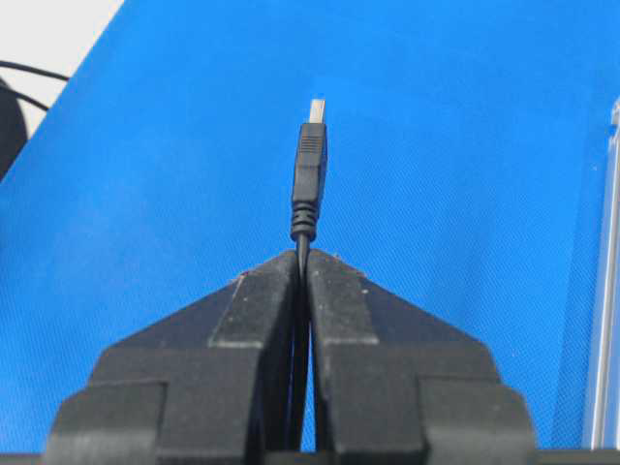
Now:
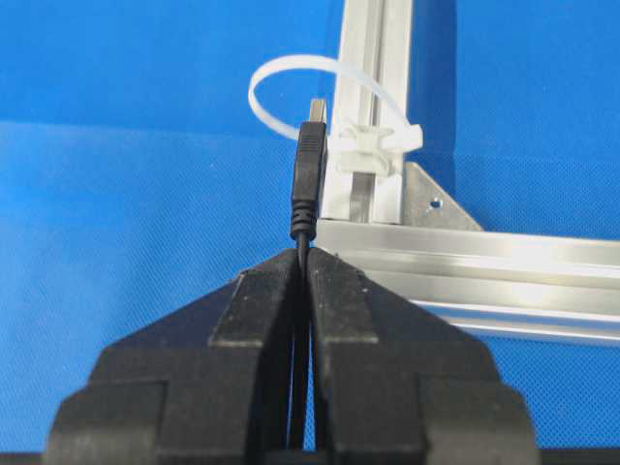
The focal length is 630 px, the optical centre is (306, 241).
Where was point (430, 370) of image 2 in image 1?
on the gripper
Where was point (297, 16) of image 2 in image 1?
out of view
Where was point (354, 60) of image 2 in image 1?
out of view
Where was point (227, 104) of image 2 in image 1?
out of view
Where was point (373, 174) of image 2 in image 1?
out of view
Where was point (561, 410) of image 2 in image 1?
out of view
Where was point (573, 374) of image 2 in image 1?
out of view
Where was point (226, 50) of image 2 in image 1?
out of view
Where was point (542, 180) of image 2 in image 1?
out of view
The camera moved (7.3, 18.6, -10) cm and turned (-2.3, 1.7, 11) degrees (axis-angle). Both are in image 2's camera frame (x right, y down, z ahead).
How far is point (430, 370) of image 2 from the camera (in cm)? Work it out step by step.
Match in image 1: it moves with the camera, so can't triangulate
Estimated depth ≈ 7.6 cm
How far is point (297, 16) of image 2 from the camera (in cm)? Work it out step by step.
Match in image 1: out of view, so can't triangulate
Estimated depth ≈ 30.8 cm
